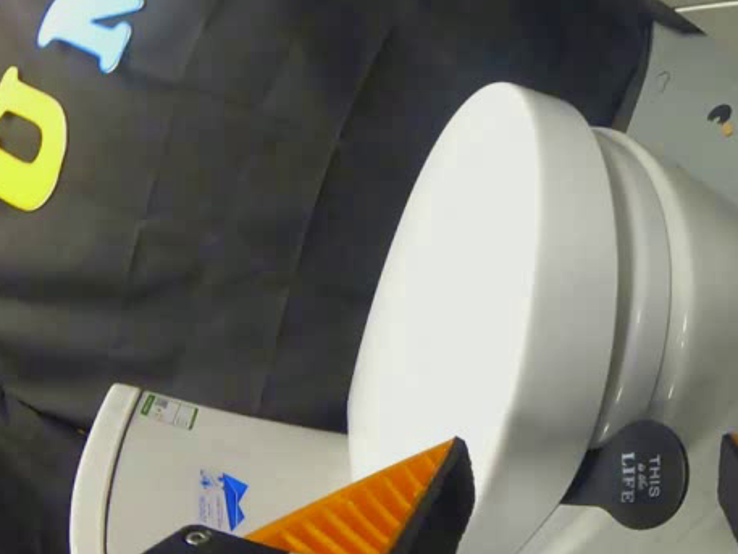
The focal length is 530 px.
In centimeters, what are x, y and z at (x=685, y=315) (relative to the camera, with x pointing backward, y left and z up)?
(-16.6, -11.2, -1.8)

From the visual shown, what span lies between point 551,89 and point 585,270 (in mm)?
905

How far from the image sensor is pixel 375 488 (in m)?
0.128

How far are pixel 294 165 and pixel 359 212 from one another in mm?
164

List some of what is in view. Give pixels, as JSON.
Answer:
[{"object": "black round disc", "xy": [632, 474]}, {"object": "white tank", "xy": [175, 474]}]

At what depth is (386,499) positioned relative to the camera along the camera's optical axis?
122 mm

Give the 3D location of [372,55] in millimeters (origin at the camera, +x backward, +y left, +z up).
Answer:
(-919, 24, 460)

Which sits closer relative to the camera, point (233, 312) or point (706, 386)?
point (706, 386)

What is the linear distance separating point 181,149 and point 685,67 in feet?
3.060

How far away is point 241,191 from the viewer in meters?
1.025

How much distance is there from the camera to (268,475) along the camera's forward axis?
1.537 ft

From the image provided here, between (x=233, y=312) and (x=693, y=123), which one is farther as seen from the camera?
(x=233, y=312)

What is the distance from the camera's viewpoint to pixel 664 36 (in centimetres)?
69.2

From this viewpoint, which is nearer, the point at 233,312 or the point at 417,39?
the point at 417,39

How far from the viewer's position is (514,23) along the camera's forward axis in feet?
2.896

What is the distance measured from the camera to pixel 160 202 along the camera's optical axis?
3.420 ft

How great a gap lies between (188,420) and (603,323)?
0.470 meters

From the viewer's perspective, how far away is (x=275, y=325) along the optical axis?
1128mm
